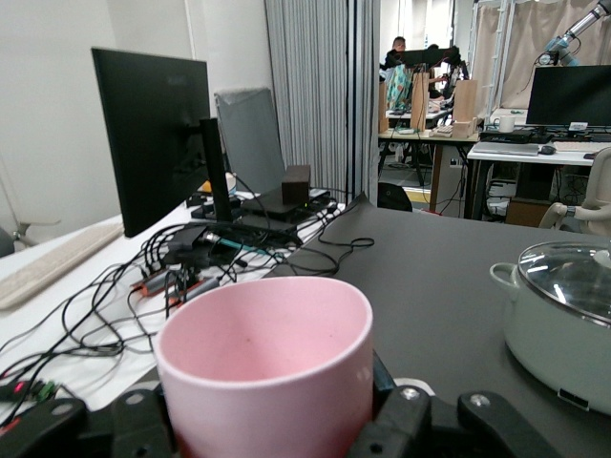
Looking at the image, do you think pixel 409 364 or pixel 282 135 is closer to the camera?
pixel 409 364

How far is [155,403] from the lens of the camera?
109mm

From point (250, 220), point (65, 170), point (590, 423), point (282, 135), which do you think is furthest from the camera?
point (282, 135)

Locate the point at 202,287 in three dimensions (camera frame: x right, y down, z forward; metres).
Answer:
(-0.214, 0.111, 0.748)

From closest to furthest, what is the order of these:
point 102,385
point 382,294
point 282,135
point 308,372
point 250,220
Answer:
point 308,372, point 102,385, point 382,294, point 250,220, point 282,135

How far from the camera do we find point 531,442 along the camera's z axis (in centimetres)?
9.0

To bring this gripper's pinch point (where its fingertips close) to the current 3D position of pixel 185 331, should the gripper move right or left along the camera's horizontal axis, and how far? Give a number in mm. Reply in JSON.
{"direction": "left", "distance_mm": 31}

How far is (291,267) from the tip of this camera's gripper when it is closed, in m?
0.679

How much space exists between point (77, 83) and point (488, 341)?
242.4 cm

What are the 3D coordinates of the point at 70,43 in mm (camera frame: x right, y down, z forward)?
(-1321, -1051, 2031)

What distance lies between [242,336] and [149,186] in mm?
661

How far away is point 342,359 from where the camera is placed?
9.5 cm

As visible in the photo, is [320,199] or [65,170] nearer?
[320,199]

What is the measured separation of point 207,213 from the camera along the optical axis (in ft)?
3.947

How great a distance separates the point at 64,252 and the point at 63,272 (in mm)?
93

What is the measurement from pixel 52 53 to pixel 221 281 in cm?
197.1

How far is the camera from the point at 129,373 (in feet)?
1.853

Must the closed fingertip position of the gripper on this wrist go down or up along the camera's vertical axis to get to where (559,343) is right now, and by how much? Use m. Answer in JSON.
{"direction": "down", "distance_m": 0.074}

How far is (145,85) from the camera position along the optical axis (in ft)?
2.272

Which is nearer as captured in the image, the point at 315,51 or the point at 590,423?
the point at 590,423

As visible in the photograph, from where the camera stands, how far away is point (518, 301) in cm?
51.6

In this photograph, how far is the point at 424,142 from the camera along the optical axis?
96.99 inches

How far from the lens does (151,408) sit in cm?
10.6

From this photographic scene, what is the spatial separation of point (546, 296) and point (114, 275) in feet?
2.739

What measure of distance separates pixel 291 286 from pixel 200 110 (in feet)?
3.069

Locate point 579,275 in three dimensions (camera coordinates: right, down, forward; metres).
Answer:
(0.352, 0.055, 0.478)

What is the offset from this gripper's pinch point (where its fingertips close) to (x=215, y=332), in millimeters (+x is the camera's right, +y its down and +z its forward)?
(-24, -26, -29)
